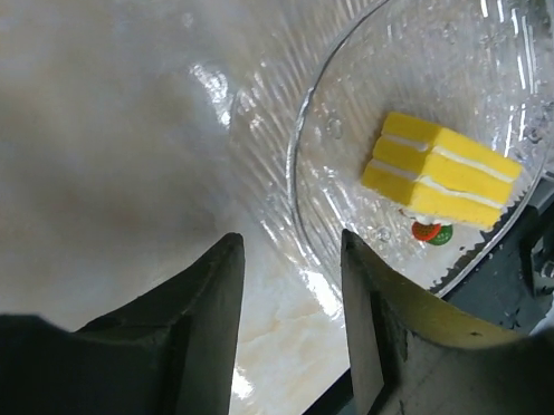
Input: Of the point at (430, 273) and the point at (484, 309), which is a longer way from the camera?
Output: The point at (484, 309).
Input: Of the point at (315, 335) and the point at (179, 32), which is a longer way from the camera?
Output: The point at (315, 335).
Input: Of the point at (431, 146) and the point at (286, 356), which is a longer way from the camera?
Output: The point at (286, 356).
